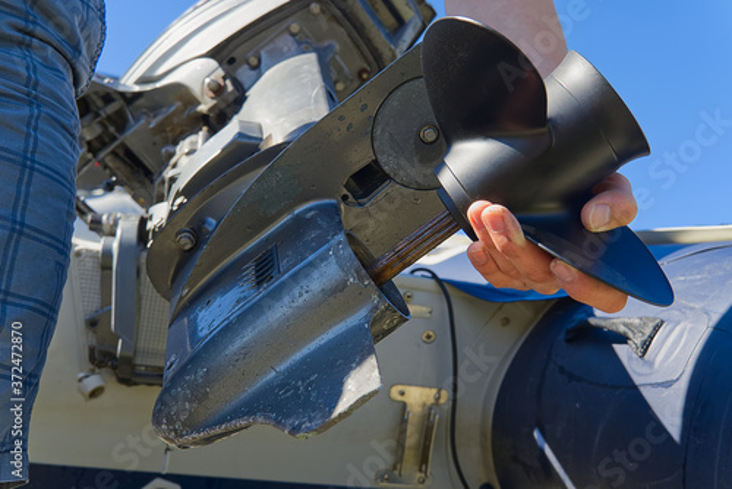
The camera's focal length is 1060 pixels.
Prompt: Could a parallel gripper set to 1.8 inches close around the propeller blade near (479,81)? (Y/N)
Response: N

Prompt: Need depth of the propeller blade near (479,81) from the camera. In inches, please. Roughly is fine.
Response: 23

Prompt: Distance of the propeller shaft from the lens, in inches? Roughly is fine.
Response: 23

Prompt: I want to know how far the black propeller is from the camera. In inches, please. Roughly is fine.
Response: 22

